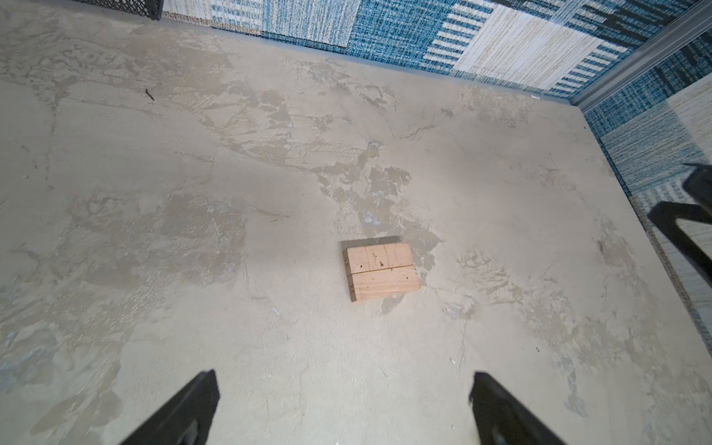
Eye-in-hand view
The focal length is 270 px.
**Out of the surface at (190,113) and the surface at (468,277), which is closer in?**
the surface at (190,113)

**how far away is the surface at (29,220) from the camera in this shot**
approx. 212 mm

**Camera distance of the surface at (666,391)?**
approx. 396 mm

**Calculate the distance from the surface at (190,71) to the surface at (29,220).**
approx. 205 mm

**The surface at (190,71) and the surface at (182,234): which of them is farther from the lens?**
the surface at (190,71)

